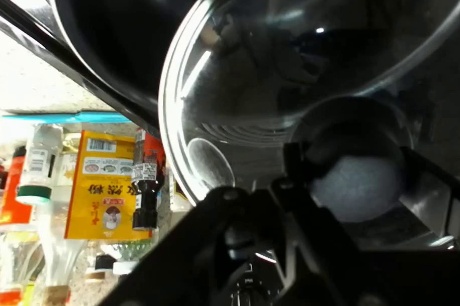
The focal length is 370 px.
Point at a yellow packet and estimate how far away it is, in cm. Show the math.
Pixel: (103, 194)
Edges: (107, 239), (110, 134)
Span in pixels = √((110 − 107)² + (239 − 134)²) = 105 px
True span ≈ 16.6 cm
Distance from the camera = focal length × true span / span in pixels = 370 × 16.6 / 105 = 58.5 cm
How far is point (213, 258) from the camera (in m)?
0.097
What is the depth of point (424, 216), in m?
0.137
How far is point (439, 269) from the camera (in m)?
0.089
